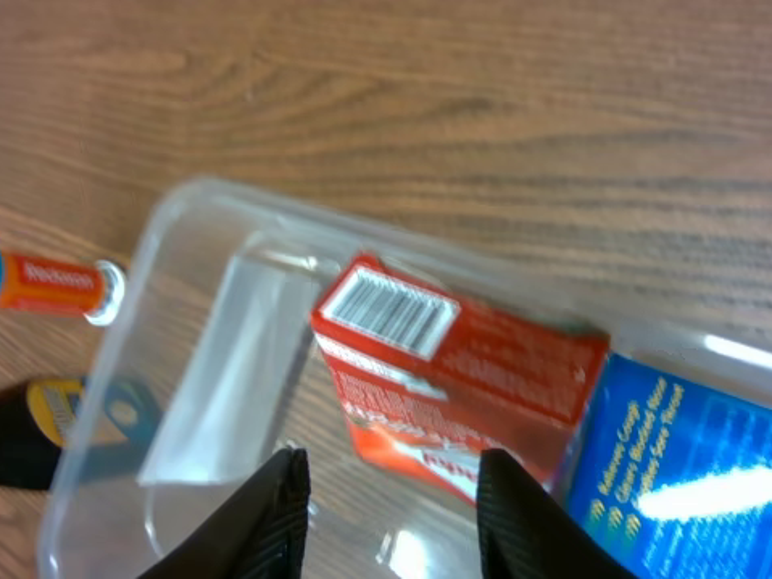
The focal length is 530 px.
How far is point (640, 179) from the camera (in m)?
0.198
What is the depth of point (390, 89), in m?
0.245
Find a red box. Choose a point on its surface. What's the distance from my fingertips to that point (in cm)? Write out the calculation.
Where the fingertips would meet: at (382, 478), depth ≈ 9.5 cm
Red box: at (461, 379), depth ≈ 14.0 cm
Ahead = object depth − fingertip depth = 14.0 − 9.5 = 4.5 cm
Right of the fingertips ≈ 2.1 cm
Down from the fingertips ≈ -1.0 cm
Total distance = √(ahead² + right² + down²) = √(4.5² + 2.1² + (-1.0)²) = 5.1 cm
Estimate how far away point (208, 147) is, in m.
0.284
